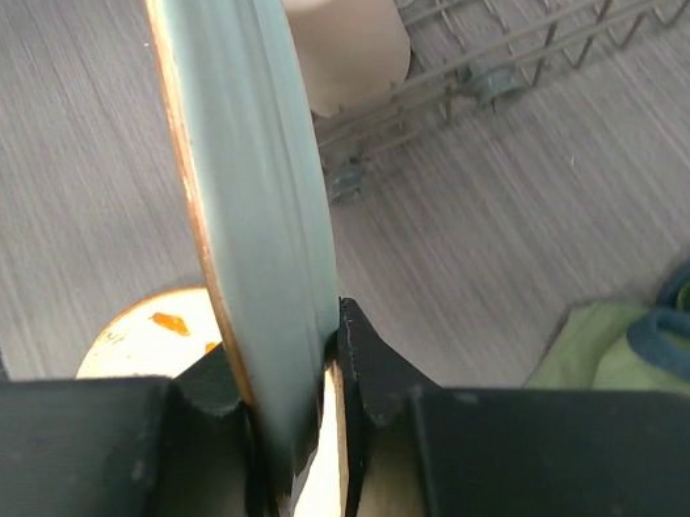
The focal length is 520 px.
> How far is the spot at (x=91, y=282) from me, looking through this camera in centimetres? Round it. Spell it out.
thirty-nine centimetres
> Measure the spot at (x=256, y=196) to the spot at (x=147, y=277), straight line. Use centimetres. Round it. Spell it out.
thirty-three centimetres
> What depth would a depth sensor at the camera report for the spot at (x=101, y=312) in centimetres? Round it. Spell it out.
thirty-eight centimetres
> Say the depth of the spot at (x=564, y=148). Use centimetres. Round it. Spell it out.
thirty-three centimetres
> I'd like to know the distance between the spot at (x=101, y=312) and the spot at (x=432, y=143). Use centimetres. Round it. Spell it out.
twenty-seven centimetres
> In this picture, how far from the camera is the spot at (x=147, y=277) in centimetres? Round it. Spell it out.
thirty-eight centimetres
